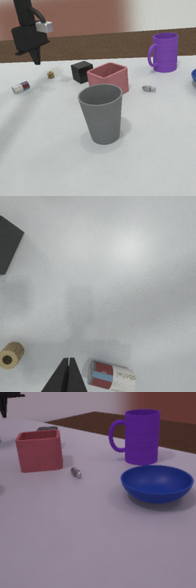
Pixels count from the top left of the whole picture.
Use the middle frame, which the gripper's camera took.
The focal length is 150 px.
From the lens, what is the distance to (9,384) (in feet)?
0.614

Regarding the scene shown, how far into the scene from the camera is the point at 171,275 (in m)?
0.193

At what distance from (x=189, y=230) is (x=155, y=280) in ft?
0.227

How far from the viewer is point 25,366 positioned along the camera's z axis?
7.33 inches

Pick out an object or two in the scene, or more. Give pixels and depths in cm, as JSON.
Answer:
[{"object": "gear", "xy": [11, 351], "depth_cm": 16.1}, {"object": "battery", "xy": [111, 377], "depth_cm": 17.6}]

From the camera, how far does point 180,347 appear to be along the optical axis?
208 mm

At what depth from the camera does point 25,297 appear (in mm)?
174

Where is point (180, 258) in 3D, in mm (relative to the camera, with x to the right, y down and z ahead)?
(95, -42, 191)

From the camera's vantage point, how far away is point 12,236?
14.1 centimetres

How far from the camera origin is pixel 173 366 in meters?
0.211

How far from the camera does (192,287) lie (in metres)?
0.198

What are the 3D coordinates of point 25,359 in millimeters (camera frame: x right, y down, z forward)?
(-89, 80, 185)

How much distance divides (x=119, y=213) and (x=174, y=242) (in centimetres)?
7.3
